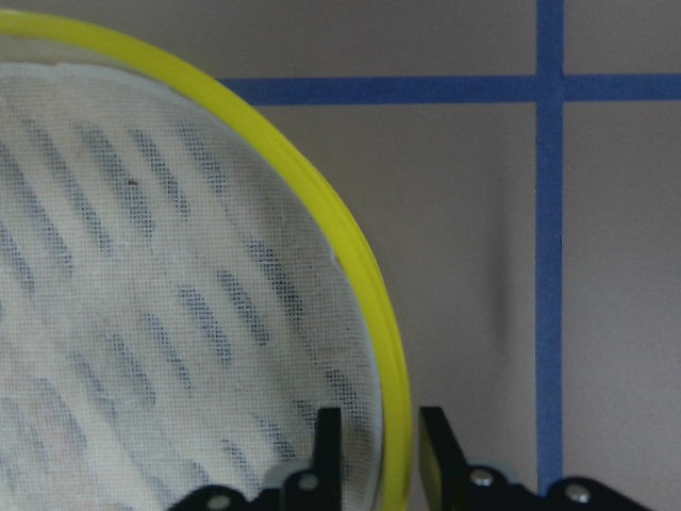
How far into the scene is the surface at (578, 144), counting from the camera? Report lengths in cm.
That's 17.8 cm.

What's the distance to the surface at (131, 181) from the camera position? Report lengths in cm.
Somewhere near 15.4 cm.

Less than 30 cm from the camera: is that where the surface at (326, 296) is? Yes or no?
Yes.

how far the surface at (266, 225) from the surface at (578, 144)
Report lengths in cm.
Around 11.6 cm.

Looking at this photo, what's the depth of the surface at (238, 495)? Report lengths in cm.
About 10.6 cm.

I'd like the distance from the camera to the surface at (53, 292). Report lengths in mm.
Roughly 157 mm.

